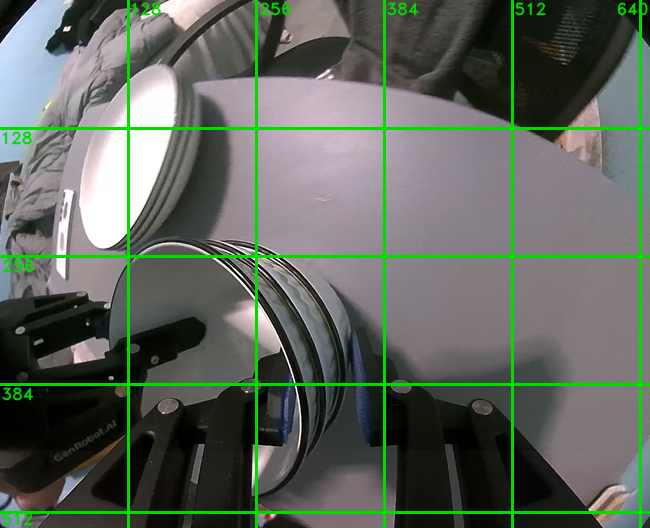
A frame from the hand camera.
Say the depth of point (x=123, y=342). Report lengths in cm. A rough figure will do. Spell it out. ten centimetres
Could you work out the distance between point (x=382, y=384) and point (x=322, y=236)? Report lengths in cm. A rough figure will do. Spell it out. ten centimetres
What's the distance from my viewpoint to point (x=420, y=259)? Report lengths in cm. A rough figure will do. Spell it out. fifteen centimetres
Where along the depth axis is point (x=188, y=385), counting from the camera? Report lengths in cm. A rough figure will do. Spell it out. thirteen centimetres
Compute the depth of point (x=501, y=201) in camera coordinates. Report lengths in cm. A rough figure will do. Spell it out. thirteen centimetres
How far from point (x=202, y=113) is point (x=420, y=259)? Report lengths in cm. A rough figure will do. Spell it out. twenty-one centimetres
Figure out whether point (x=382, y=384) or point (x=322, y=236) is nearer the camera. point (x=382, y=384)
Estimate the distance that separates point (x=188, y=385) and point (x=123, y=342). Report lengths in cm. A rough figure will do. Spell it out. five centimetres
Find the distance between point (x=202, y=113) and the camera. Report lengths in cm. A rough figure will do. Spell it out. nineteen centimetres
